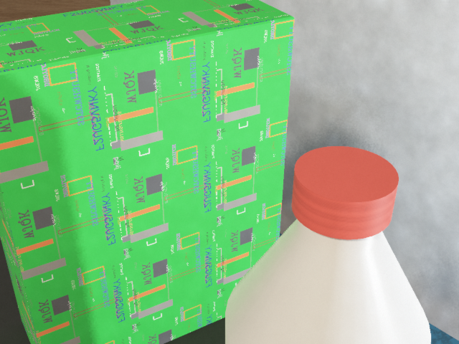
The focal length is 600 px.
> Quick one: point (183, 266) or point (18, 264), which is farther out from the camera?
Point (183, 266) sits farther back.
> Is point (401, 207) nearer to the point the photo was taken from than point (391, 213)?
no
> Say the depth of point (117, 248). Give it in cm.
Approximately 31.5 centimeters.
